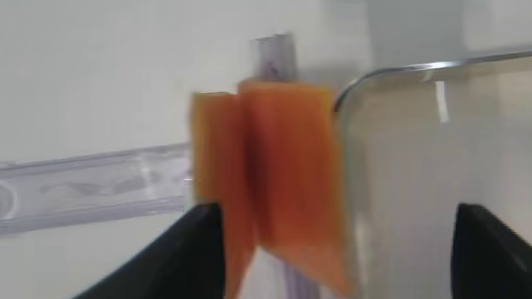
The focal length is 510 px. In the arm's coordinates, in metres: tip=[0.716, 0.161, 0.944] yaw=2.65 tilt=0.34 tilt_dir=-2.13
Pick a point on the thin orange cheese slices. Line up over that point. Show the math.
Thin orange cheese slices: at (278, 192)
Where the gripper would land: (332, 174)
Offset right in the picture ≈ -0.022 m
Offset up in the picture ≈ -0.014 m
Picture right, in the arm's axes = (cos(yaw), sin(yaw)) = (cos(2.65), sin(2.65)) = (-0.882, 0.472)
Picture up, in the arm's axes = (-sin(yaw), cos(yaw)) = (-0.472, -0.882)
Move = offset right × picture right + offset up × picture up = -0.022 × (-0.882, 0.472) + (-0.014) × (-0.472, -0.882) = (0.026, 0.002) m
Target = tip + move = (0.716, 0.161) + (0.026, 0.002) = (0.742, 0.163) m
Distance to move = √(0.026² + 0.002²) = 0.026 m
Lined up to begin with (within 0.02 m)? 0.026 ≥ 0.02, so no
